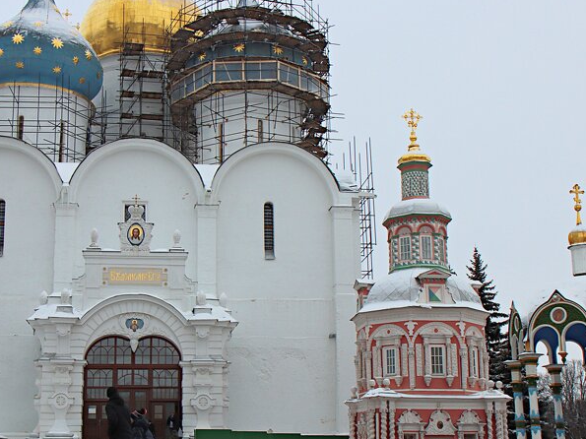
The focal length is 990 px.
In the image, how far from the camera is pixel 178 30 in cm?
4049

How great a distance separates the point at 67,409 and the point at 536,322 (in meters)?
14.8

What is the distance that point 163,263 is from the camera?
31.3 metres

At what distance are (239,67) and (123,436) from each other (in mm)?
28010

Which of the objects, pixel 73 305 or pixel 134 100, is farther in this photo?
pixel 134 100

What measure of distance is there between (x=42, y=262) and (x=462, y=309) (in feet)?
45.2

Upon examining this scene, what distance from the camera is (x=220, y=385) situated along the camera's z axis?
29.9m

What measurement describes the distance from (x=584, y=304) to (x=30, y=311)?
18.4 m

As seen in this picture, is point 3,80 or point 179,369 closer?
point 179,369

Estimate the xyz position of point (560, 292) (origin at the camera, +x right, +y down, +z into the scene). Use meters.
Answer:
(5.45, 1.51, 20.70)

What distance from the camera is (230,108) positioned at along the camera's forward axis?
3821cm

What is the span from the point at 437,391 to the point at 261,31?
54.1 feet

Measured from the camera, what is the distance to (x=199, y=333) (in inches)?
1182

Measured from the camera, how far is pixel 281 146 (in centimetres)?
3484

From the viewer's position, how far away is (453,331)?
28.5 m

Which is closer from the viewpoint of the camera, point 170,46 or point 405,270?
point 405,270

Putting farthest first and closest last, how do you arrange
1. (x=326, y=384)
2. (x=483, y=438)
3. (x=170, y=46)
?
(x=170, y=46) > (x=326, y=384) > (x=483, y=438)

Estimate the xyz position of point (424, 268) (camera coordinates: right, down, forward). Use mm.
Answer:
(3937, 1470, 30125)

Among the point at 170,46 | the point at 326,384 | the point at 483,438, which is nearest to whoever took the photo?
the point at 483,438

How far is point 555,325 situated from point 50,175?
1907 centimetres

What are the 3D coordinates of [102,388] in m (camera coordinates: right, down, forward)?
(-5.95, 5.28, 30.61)

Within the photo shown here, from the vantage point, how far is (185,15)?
135 feet

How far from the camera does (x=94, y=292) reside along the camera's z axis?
30.6m
